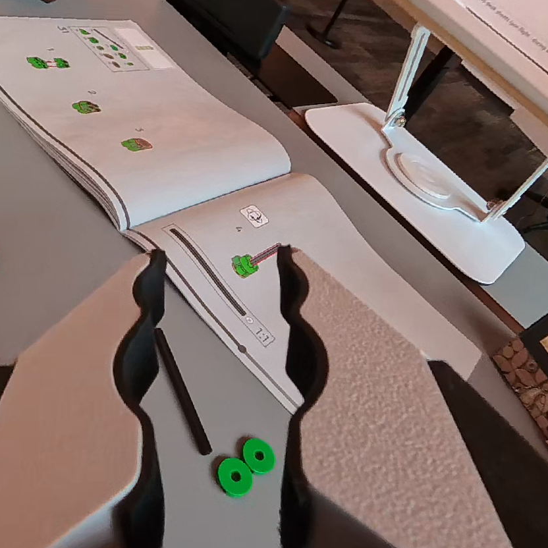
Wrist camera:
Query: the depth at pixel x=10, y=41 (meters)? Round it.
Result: roughly 0.34 m
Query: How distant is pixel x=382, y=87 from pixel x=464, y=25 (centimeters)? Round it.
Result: roughly 303 cm
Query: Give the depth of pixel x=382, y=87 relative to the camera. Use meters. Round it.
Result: roughly 3.23 m
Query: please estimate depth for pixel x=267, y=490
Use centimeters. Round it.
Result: roughly 22 cm
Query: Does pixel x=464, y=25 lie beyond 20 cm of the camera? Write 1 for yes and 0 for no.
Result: 1
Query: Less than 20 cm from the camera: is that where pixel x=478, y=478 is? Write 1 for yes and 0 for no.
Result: 1
